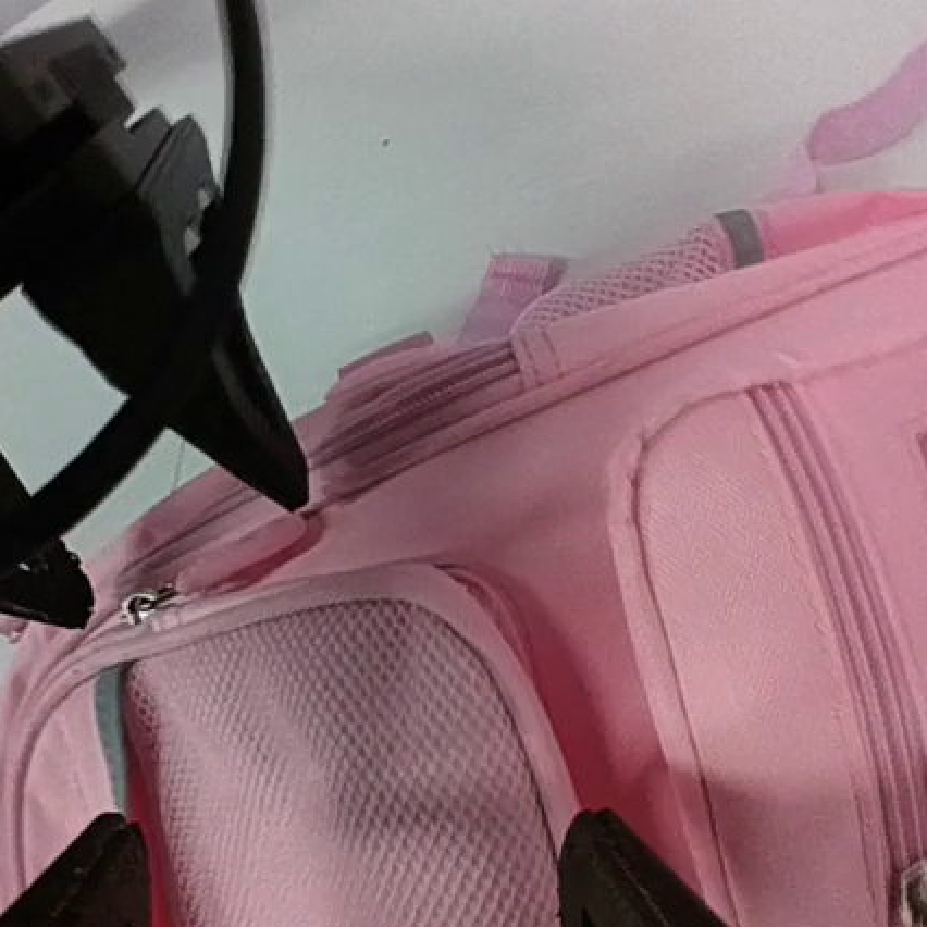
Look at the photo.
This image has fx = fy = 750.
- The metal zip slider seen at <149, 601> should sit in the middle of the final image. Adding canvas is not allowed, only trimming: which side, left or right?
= right
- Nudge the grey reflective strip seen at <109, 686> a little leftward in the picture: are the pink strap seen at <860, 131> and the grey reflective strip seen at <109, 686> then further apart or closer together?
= further apart
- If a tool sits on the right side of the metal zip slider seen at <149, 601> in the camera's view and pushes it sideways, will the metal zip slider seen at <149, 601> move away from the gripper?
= yes
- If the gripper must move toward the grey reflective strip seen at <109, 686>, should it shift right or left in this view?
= left
